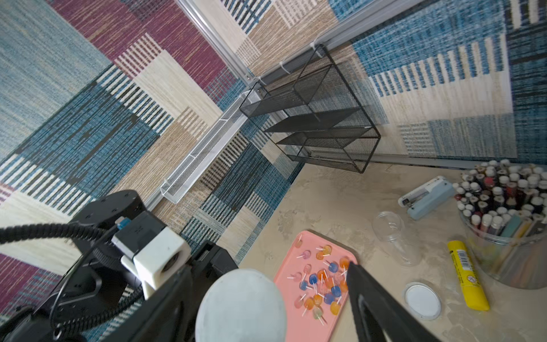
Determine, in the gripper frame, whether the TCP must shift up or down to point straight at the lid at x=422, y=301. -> Down
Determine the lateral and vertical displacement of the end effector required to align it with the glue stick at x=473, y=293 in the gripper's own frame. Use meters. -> Right 0.321 meters; down 0.213 meters
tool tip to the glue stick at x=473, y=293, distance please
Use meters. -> 0.406 meters
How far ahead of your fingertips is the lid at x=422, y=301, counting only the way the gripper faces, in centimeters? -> 15.4 centimeters
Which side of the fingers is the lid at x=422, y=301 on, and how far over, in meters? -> Right 0.278 meters
